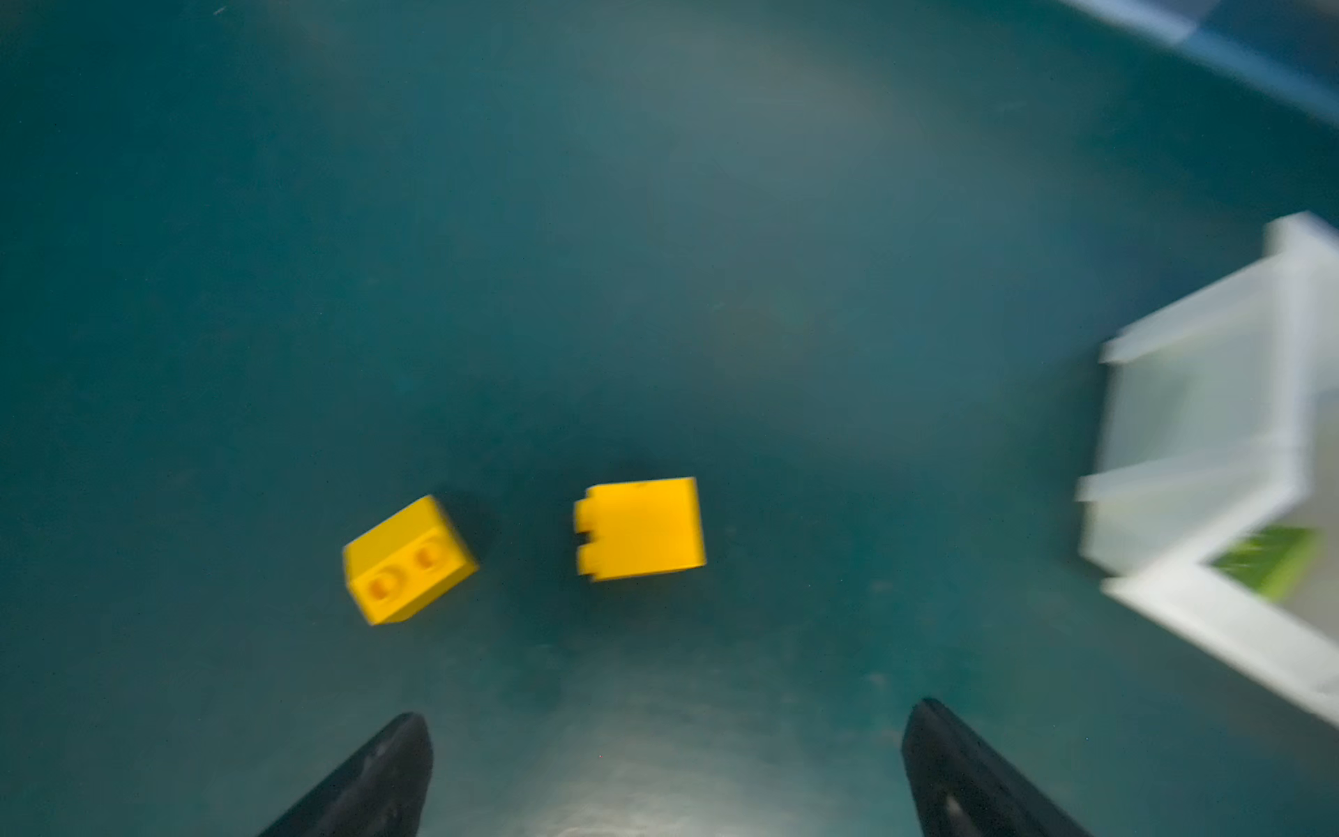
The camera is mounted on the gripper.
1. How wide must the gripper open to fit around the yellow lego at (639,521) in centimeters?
4.2 centimetres
